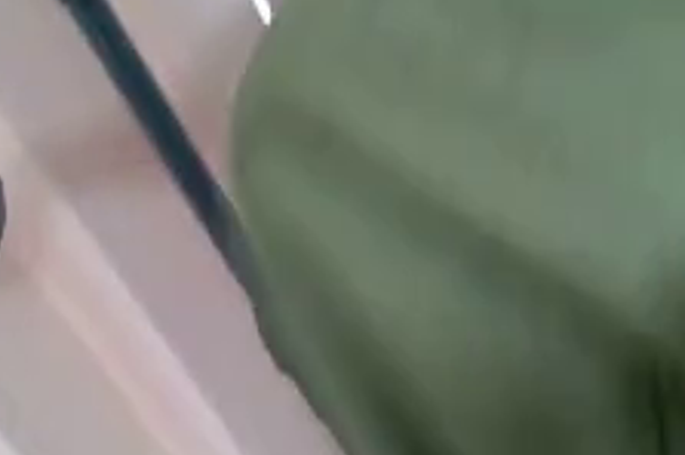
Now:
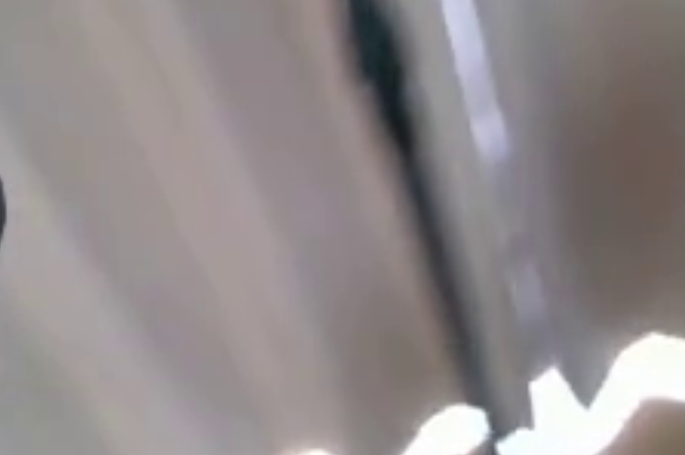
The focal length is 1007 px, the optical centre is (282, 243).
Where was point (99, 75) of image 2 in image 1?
[74, 364]
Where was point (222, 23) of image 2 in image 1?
[178, 301]
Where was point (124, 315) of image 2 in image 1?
out of view
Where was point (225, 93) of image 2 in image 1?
[192, 362]
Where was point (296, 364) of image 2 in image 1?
out of view
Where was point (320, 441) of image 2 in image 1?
out of view
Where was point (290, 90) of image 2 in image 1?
[252, 349]
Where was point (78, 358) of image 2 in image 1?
out of view
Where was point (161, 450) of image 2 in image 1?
out of view
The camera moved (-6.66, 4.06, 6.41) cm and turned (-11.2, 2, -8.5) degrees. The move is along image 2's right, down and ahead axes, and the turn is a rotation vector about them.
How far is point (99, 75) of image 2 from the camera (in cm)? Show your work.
Match in image 1: (74, 364)
Lens distortion: small
Corrected for the turn = (74, 364) rotated by (11.2, -2, 8.5) degrees = (36, 132)
Parallax in x = 36 − 99 = -63 px
Pixels from centre = 36 − 282 = -246 px
Depth = (focal length × move right − pixels from centre × move ahead) ÷ parallax = (1007 × (-6.66) − (-246) × 6.41) ÷ (-63) = (-6706.62 − (-1576.86)) ÷ (-63) = -5129.76 ÷ (-63) = 81.4 cm
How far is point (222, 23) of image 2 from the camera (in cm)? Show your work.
Match in image 1: (178, 301)
Lens distortion: small
Corrected for the turn = (178, 301) rotated by (11.2, -2, 8.5) degrees = (148, 85)
Parallax in x = 148 − 222 = -74 px
Pixels from centre = 148 − 282 = -134 px
Depth = (focal length × move right − pixels from centre × move ahead) ÷ parallax = (1007 × (-6.66) − (-134) × 6.41) ÷ (-74) = (-6706.62 − (-858.94)) ÷ (-74) = -5847.68 ÷ (-74) = 79.0 cm
